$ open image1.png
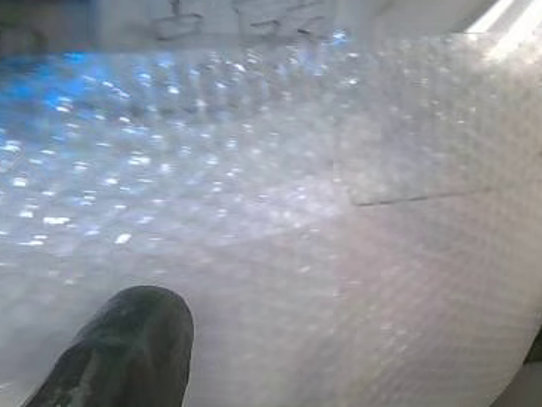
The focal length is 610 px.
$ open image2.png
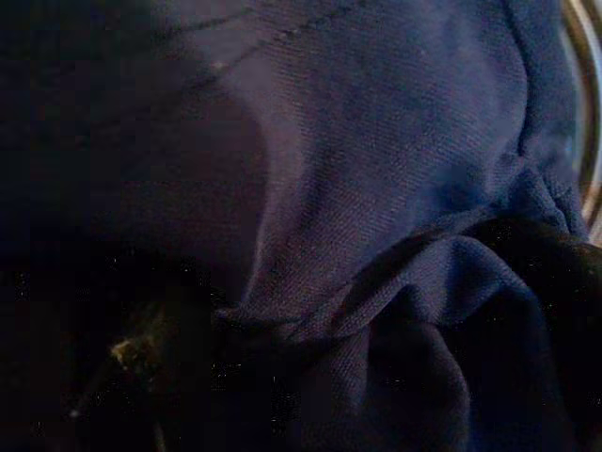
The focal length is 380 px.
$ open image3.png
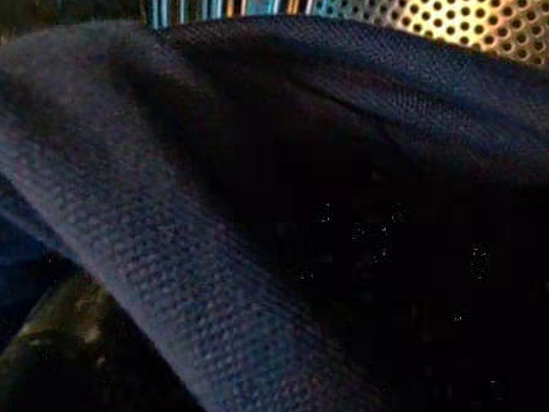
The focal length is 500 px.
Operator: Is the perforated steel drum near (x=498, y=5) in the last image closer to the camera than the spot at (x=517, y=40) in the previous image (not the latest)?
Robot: no
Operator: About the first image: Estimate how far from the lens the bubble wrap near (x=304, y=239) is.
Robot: around 24.5 centimeters
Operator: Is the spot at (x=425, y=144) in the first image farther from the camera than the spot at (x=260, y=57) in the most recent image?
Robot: yes
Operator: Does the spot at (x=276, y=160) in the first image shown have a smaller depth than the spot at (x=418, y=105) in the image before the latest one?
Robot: no
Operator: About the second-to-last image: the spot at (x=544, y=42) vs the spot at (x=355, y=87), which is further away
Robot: the spot at (x=544, y=42)
